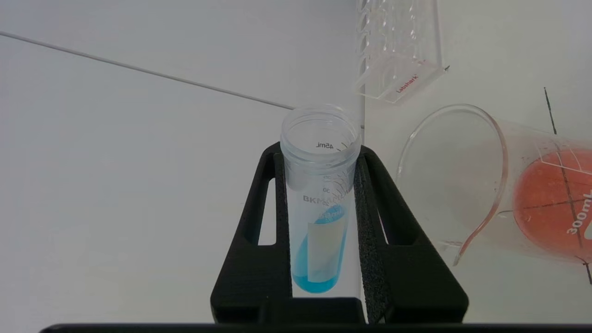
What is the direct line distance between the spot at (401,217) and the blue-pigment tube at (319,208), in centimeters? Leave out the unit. 4.2
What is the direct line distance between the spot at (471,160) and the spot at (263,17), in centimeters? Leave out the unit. 39.2
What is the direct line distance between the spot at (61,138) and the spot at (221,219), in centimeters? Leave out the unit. 21.3
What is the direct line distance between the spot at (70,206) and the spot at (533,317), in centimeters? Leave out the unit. 44.3
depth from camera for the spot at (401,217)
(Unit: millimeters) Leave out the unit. 89
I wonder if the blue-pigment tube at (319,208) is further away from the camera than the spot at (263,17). No.
